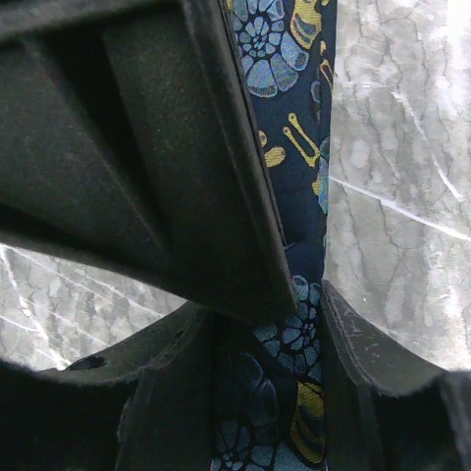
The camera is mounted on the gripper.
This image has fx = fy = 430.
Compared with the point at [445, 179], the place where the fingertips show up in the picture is lower.
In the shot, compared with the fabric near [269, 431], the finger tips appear higher.
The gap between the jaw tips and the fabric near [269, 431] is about 4.6 cm.
